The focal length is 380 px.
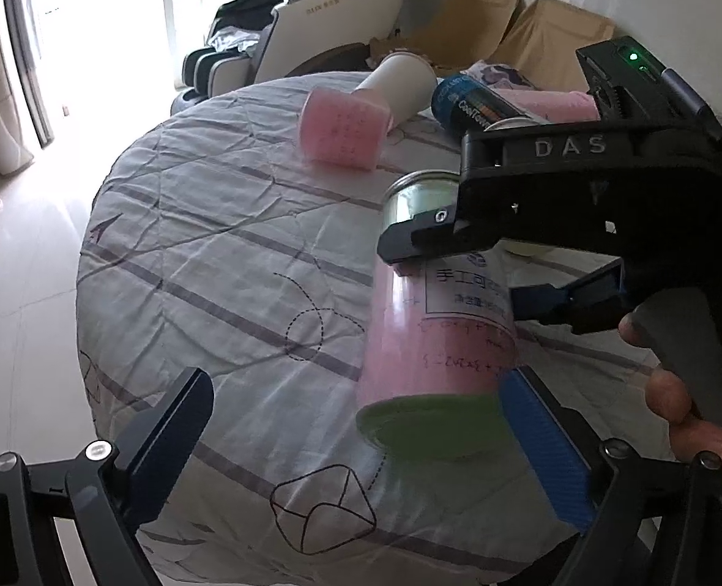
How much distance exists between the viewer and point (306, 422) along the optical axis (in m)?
0.163

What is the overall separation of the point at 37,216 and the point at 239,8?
1514 mm

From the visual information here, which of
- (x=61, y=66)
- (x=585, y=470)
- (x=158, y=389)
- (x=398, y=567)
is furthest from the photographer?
(x=61, y=66)

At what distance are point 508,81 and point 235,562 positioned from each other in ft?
4.857

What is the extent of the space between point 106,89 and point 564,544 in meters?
3.268

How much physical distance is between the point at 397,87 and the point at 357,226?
16.9 cm

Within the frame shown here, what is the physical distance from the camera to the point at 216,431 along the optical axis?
156 mm

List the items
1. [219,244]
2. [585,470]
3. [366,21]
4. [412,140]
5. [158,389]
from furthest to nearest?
[366,21] > [412,140] > [219,244] > [158,389] > [585,470]

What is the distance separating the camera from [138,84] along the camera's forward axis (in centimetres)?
217.6

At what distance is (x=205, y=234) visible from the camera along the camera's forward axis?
239 mm

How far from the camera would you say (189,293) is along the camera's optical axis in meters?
0.204

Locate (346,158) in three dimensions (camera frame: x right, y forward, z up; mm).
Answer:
(-11, 287, 107)

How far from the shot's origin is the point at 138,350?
17.7cm

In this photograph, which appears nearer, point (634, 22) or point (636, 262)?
point (636, 262)

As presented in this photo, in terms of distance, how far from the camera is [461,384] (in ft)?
0.385

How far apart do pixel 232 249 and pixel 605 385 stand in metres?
0.242

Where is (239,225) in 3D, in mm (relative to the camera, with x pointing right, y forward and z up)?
(-84, 248, 46)

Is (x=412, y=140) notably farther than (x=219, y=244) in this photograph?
Yes

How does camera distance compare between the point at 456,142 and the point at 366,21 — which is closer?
the point at 456,142

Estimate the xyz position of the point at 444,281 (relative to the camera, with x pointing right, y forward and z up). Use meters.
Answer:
(0.032, 0.141, 0.004)

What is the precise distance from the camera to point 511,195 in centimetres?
9.8

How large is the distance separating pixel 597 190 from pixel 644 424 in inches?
6.48

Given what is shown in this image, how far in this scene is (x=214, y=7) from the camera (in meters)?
1.905
